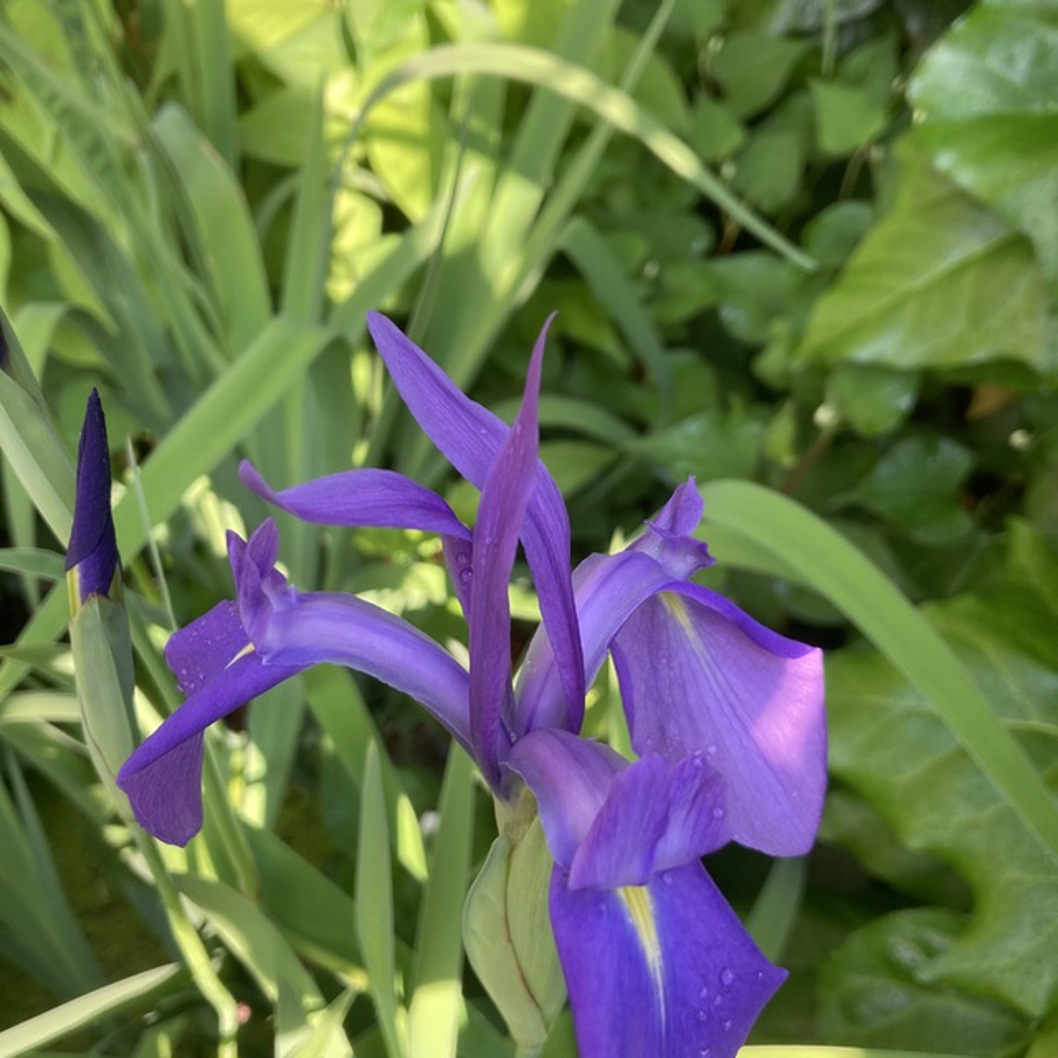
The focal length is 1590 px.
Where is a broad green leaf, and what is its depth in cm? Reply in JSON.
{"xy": [931, 285], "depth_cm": 44.9}
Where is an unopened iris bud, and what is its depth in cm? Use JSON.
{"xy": [93, 516], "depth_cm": 24.0}
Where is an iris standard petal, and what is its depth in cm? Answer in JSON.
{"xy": [496, 579], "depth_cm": 22.7}
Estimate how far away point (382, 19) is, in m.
0.471
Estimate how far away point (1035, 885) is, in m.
0.361
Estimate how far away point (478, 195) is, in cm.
50.7
